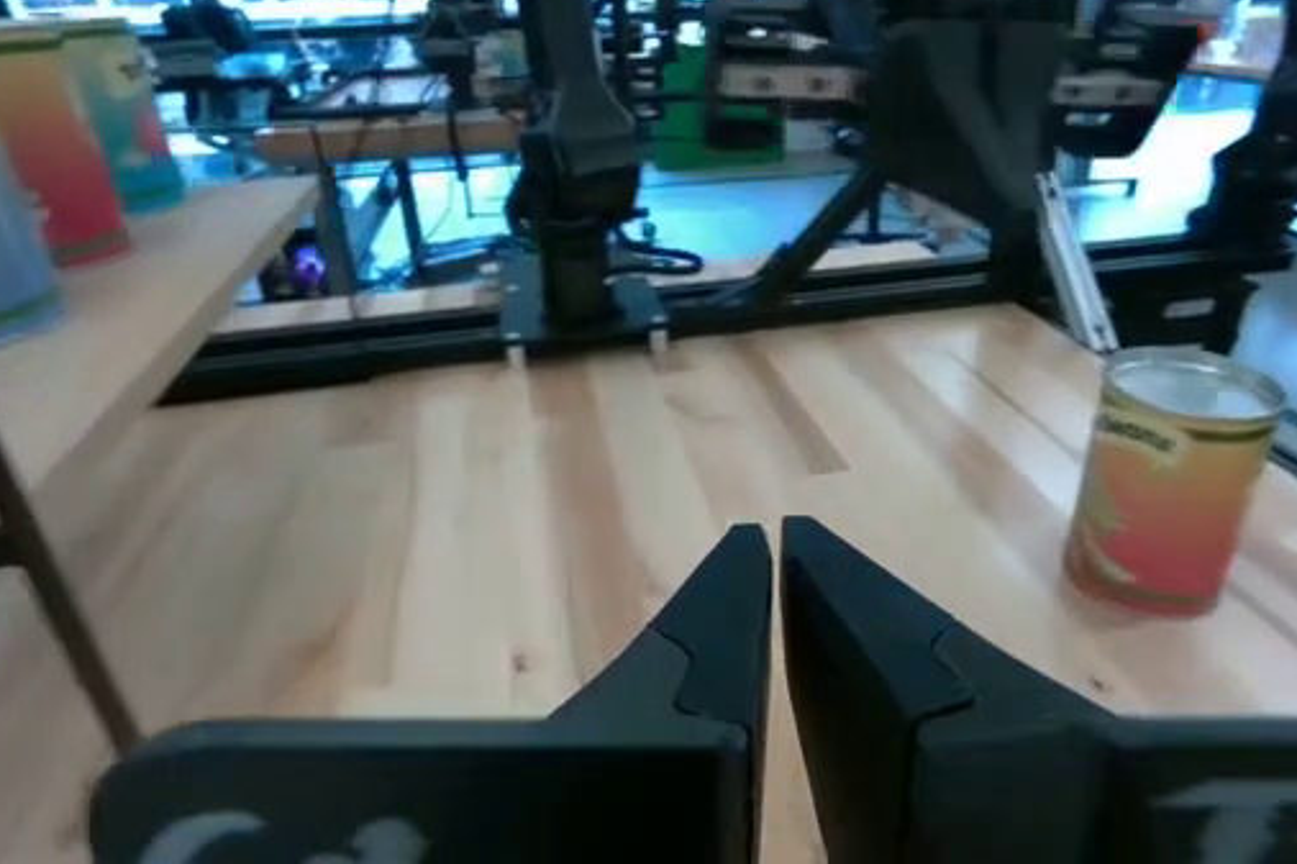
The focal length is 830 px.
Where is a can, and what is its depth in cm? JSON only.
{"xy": [1188, 414], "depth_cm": 32.0}
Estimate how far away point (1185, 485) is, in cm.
33.0
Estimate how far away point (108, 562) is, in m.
0.415
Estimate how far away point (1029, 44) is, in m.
0.286
